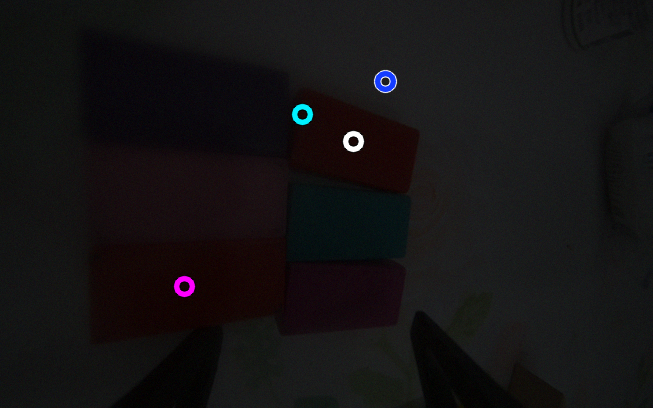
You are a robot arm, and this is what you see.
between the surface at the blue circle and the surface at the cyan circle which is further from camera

The surface at the blue circle

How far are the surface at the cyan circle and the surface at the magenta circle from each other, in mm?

70 mm

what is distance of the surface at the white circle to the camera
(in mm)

99 mm

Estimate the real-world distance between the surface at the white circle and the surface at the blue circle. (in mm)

41 mm

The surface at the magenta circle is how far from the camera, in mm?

75 mm

